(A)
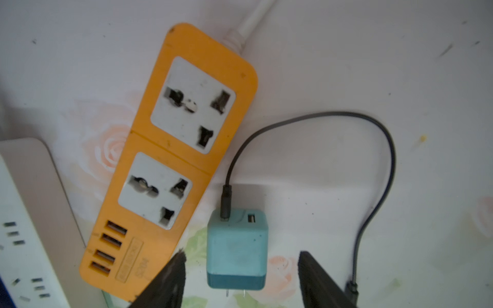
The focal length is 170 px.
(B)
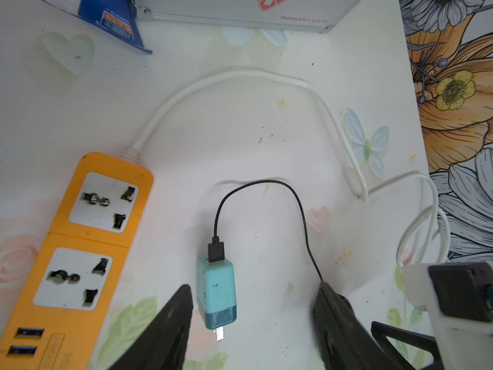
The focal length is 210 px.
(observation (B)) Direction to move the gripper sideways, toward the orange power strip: left.
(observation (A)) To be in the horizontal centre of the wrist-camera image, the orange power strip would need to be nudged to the right.
